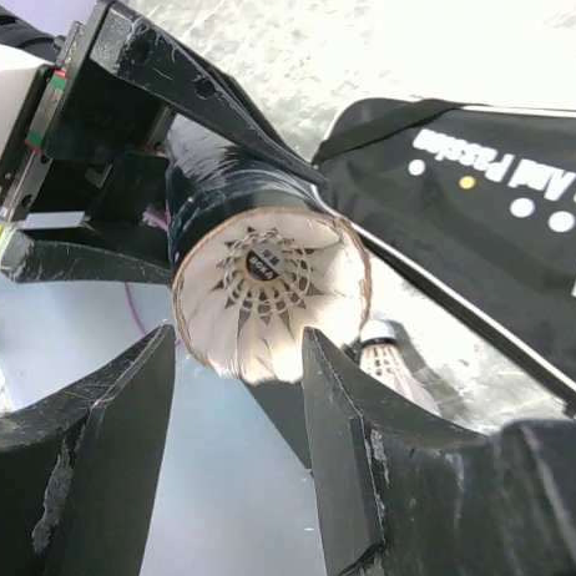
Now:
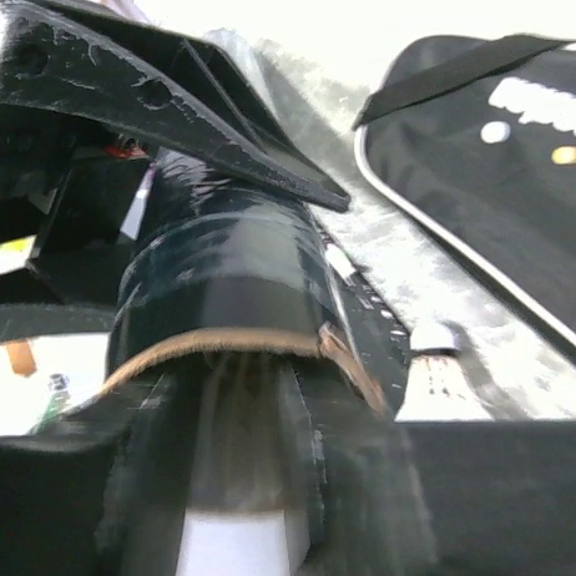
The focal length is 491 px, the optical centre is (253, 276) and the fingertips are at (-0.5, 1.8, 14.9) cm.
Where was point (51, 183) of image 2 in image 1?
[111, 159]
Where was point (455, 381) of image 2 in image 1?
[397, 364]
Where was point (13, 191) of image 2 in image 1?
[92, 157]
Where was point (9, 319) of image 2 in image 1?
[77, 258]
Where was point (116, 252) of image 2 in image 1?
[140, 230]
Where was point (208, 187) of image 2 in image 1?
[230, 161]
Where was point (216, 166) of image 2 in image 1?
[239, 145]
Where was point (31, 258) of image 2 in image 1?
[85, 221]
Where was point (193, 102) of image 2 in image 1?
[228, 97]
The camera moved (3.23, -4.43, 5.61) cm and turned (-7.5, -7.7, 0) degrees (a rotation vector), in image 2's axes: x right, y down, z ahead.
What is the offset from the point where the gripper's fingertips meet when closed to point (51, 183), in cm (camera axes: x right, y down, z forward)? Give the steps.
In image 1: (111, 159)
Lens distortion: small
With the camera's turn undone = (111, 159) rotated by (7.5, 7.7, 0) degrees = (176, 93)
Parallax in x = 176 - 51 = 125 px
Pixels from centre = 176 - 253 = -77 px
Depth = (focal length * move right - pixels from centre * move ahead) / parallax = (491 * 3.23 - (-77) * 5.61) / 125 = (1585.93 - (-431.97)) / 125 = 2017.9 / 125 = 16.1 cm
Right of the camera = (x - centre x) * depth / focal length = (51 - 253) * 16.1 / 491 = -6.6 cm
Down from the camera = (y - centre y) * depth / focal length = (183 - 276) * 16.1 / 491 = -3.0 cm
From the fingertips = (right, down, depth) - fingertips = (-6.6, -3.0, 16.1) - (-0.5, 1.8, 14.9) = (-6.1, -4.8, 1.2) cm
Between the fingers? no
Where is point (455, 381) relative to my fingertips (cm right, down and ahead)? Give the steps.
In image 1: (397, 364)
Lens distortion: small
With the camera's turn undone = (397, 364) rotated by (7.5, 7.7, 0) degrees = (469, 301)
Parallax in y = 301 - 381 = -80 px
Pixels from centre = 301 - 276 = 25 px
Depth = (focal length * move down - pixels from centre * move ahead) / parallax = (491 * (-4.43) - 25 * 5.61) / (-80) = (-2175.13 - 140.25) / (-80) = -2315.38 / (-80) = 28.9 cm
Right of the camera = (x - centre x) * depth / focal length = (455 - 253) * 28.9 / 491 = 11.9 cm
Down from the camera = (y - centre y) * depth / focal length = (381 - 276) * 28.9 / 491 = 6.2 cm
From the fingertips = (right, down, depth) - fingertips = (11.9, 6.2, 28.9) - (-0.5, 1.8, 14.9) = (12.4, 4.4, 14.0) cm
Between the fingers? no
